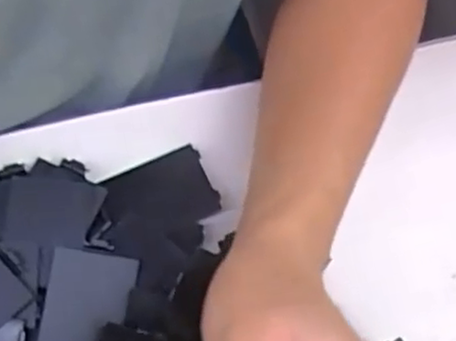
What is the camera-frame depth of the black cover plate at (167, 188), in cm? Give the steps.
Edge pixels: (108, 217), (206, 176)
True size parallel to the image plane ≈ 6.1 cm
Apparent size = √((206 - 108)² + (217 - 176)²) = 106 px
Focal length ≈ 710 px
Depth = focal length · true size / apparent size = 710 · 6.1 / 106 = 40.9 cm
